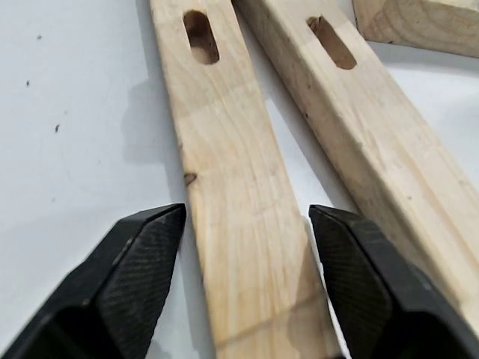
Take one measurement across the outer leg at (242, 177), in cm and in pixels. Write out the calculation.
Real size ≈ 3.9 cm
Edge pixels: (186, 188), (285, 170)
Size in pixels = √((285 − 186)² + (188 − 170)²) = 101 px
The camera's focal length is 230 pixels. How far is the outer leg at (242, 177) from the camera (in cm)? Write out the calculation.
Distance from the camera = focal length × real size / size in pixels = 230 × 3.9 / 101 = 8.9 cm
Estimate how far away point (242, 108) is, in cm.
9.7
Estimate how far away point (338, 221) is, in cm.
7.6
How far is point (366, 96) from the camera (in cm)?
10.3
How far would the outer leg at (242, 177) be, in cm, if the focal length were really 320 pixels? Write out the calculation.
Distance from the camera = focal length × real size / size in pixels = 320 × 3.9 / 101 = 12.4 cm
